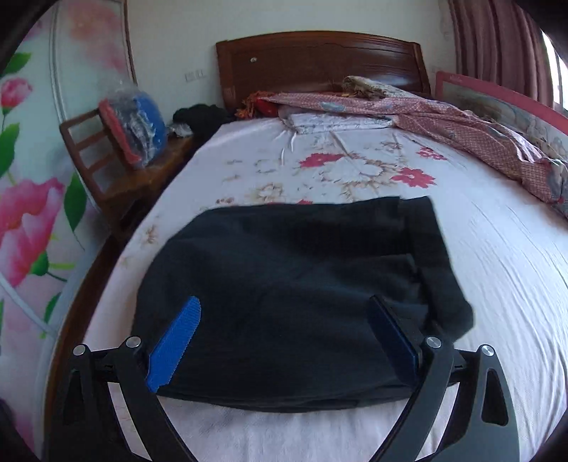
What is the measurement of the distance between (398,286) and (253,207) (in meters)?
0.182

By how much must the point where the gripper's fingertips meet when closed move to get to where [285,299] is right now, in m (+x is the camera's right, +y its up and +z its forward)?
(0.000, -0.009, 0.028)

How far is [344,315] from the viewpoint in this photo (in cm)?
15.0

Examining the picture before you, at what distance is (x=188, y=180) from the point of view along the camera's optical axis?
518 mm

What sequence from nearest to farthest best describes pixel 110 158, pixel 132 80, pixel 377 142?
pixel 377 142, pixel 110 158, pixel 132 80

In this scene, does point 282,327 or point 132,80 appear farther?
point 132,80

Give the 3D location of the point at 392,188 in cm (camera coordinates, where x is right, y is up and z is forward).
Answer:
(20.8, 9.6, 37.5)

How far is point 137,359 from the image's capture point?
0.058 meters

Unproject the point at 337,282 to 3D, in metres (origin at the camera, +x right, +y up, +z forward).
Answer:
(0.045, -0.036, 0.176)

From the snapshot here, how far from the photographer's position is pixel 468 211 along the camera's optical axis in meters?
0.297

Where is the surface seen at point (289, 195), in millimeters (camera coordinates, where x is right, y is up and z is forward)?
(10, 77, 388)

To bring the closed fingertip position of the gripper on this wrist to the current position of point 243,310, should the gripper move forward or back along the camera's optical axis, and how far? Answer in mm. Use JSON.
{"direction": "forward", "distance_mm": 25}

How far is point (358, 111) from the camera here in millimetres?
859

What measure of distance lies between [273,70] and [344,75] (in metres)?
0.559

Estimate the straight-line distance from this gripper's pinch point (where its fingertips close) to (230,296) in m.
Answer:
0.055

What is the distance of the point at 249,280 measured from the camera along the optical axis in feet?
0.561

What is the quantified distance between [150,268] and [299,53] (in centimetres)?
180.3

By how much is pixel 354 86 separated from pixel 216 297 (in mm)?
1506

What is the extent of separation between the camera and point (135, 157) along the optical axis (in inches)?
34.50

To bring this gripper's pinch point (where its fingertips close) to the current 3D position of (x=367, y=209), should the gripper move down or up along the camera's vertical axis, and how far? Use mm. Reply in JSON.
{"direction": "up", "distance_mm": 65}

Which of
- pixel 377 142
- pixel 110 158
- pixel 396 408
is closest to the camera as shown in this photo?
pixel 396 408

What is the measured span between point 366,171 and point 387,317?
0.421 meters

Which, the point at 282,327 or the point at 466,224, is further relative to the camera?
the point at 466,224

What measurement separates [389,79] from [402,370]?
6.789 feet

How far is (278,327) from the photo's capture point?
5.60 inches

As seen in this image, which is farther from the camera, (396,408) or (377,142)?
(377,142)

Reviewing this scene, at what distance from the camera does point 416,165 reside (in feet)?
1.493
